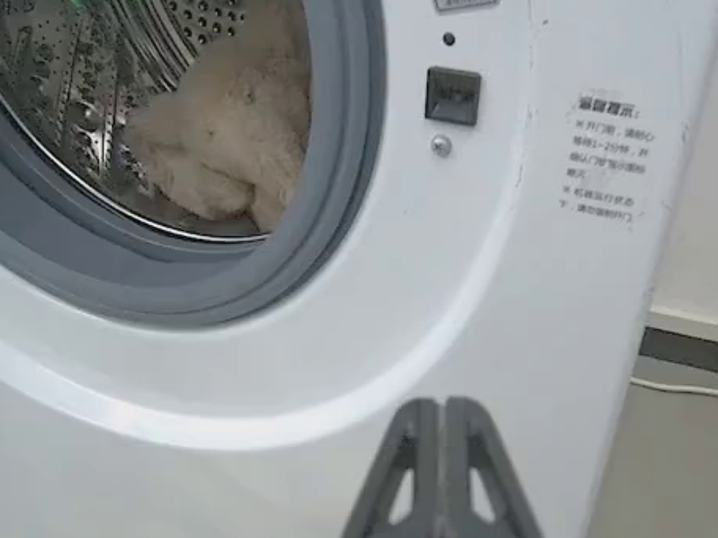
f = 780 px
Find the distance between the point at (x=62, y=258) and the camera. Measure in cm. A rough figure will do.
49 centimeters
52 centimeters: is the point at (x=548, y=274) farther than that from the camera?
No
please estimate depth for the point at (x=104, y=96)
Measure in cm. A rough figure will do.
69 centimeters
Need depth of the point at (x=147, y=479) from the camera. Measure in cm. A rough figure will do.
53 centimeters
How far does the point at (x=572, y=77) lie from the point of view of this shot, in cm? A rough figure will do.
29 centimeters
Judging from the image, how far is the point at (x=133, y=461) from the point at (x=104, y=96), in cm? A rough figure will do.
32 centimeters
